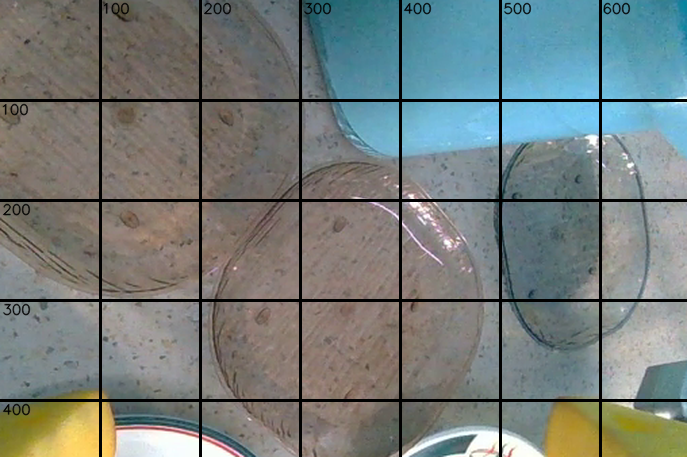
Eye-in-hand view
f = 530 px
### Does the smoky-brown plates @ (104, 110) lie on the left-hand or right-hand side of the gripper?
left

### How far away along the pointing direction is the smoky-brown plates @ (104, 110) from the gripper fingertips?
15.7 cm

